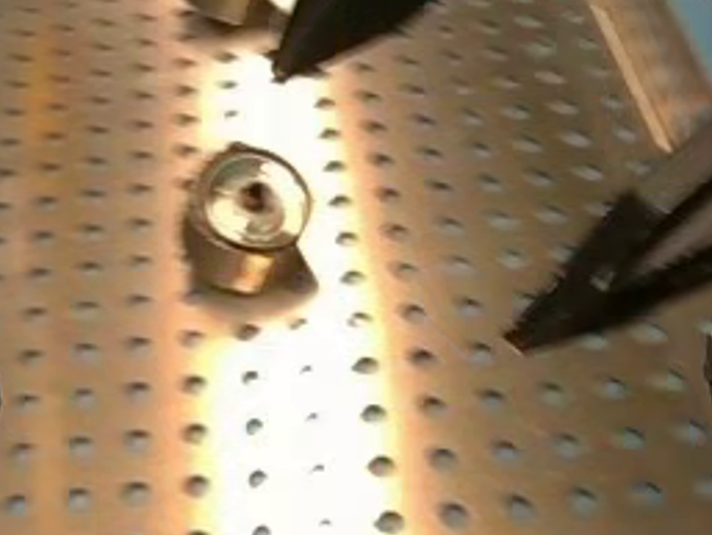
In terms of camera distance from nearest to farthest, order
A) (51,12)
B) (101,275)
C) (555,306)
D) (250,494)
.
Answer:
(555,306)
(250,494)
(101,275)
(51,12)

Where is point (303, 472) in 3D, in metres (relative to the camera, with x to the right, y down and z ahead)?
(-0.013, 0.049, 0.261)

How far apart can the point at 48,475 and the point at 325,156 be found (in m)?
0.122

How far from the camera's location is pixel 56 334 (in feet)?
0.949

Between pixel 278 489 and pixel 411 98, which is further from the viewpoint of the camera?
pixel 411 98

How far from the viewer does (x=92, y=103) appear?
0.343m

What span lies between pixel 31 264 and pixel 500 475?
141 millimetres

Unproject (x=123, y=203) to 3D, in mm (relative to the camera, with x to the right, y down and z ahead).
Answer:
(-68, -18, 316)

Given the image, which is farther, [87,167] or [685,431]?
[87,167]

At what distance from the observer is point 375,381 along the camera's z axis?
0.276 m

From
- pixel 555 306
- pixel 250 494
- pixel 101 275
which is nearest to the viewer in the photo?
pixel 555 306

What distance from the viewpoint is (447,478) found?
0.260 meters

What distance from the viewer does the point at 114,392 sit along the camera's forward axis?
27.7 centimetres

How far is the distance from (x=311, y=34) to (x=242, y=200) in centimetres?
7.7

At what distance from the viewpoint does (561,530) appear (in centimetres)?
25.2

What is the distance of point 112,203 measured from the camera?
1.037 ft

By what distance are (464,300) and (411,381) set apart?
0.094ft

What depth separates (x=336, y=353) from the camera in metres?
0.281

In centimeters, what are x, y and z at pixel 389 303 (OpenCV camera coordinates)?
(0.8, 1.0, 29.1)

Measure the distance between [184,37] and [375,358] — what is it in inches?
5.59

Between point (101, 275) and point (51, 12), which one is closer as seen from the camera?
point (101, 275)

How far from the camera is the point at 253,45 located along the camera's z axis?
356mm

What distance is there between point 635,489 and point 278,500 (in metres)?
0.082
